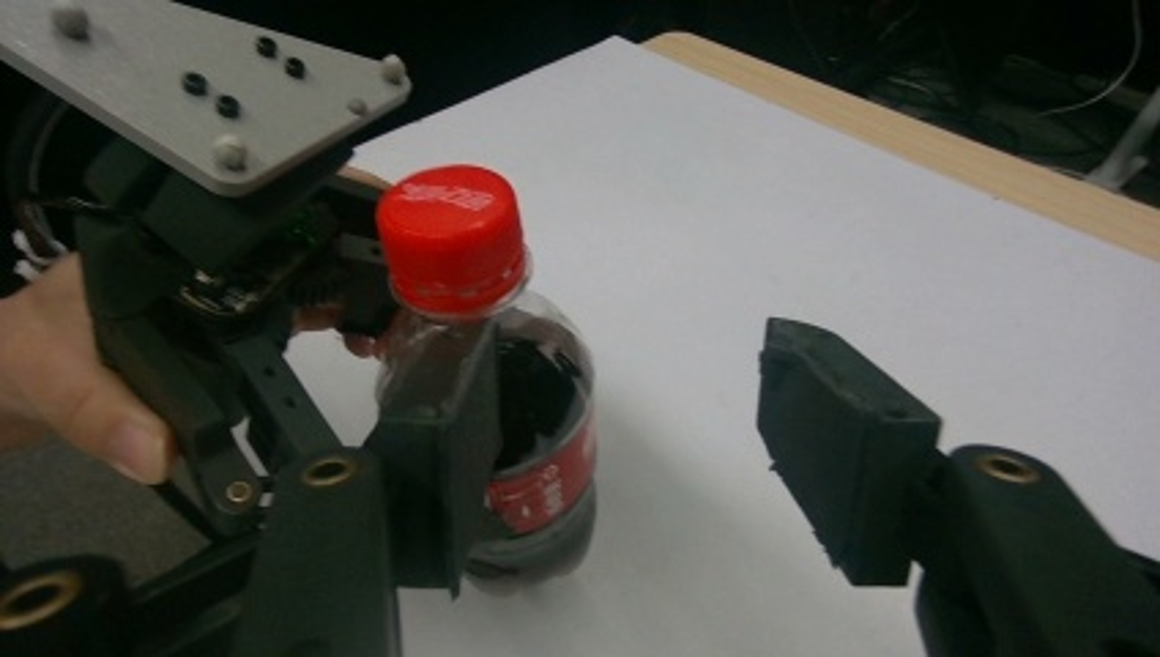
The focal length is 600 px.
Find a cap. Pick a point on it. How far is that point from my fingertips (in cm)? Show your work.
Where the fingertips would meet: pixel (626, 362), depth ≈ 11.2 cm
Cap: pixel (452, 239), depth ≈ 12.2 cm
Forward = object depth - fingertip depth = 12.2 - 11.2 = 1.0 cm
Right of the fingertips ≈ -3.5 cm
Down from the fingertips ≈ -2.5 cm
Straight-line distance = sqrt(forward^2 + right^2 + down^2) = sqrt(1.0^2 + (-3.5)^2 + (-2.5)^2) = 4.4 cm
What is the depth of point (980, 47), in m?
1.325
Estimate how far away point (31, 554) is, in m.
1.002
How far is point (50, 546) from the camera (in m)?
1.010
